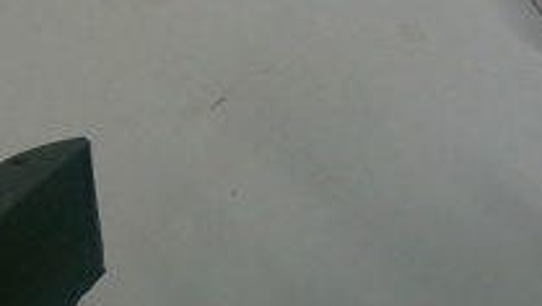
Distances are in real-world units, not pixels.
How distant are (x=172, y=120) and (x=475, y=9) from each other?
11.2cm

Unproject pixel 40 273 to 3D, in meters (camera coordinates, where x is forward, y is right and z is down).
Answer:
(0.079, -0.030, 0.016)

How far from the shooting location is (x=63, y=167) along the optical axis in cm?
8.2

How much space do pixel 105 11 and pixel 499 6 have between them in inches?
5.44

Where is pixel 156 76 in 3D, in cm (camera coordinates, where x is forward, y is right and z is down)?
(18.1, -3.5, -2.4)

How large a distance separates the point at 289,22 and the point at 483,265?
0.329 ft

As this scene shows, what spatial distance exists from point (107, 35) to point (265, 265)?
9.5cm

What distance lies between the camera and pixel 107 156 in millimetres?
167

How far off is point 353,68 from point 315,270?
0.224ft

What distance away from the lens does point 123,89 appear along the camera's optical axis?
17.8 cm

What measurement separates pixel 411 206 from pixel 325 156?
1.12 inches

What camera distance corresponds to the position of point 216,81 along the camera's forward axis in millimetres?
179

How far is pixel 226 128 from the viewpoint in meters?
0.171

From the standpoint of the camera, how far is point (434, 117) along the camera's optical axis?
0.562ft

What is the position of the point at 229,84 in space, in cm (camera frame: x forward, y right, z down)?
(17.9, -1.3, -2.2)

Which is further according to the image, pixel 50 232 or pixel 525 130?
pixel 525 130

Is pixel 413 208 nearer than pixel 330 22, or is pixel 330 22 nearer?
pixel 413 208

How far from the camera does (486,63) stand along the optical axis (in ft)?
0.596

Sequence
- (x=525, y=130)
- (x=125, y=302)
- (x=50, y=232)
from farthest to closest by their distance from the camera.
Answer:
1. (x=525, y=130)
2. (x=125, y=302)
3. (x=50, y=232)

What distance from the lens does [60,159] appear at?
0.083 m

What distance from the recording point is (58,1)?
0.645ft

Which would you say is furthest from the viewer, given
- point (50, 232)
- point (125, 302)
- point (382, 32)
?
point (382, 32)

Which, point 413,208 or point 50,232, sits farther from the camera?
point 413,208
